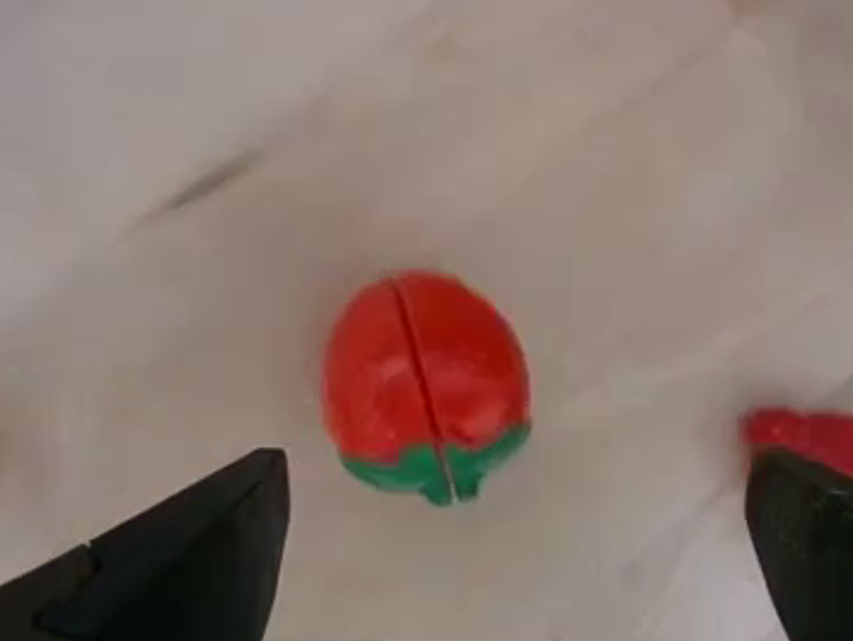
1. Width across the red tomato, please.
around 3.9 centimetres
2. what is distance of the red tomato to the camera
around 14.0 centimetres
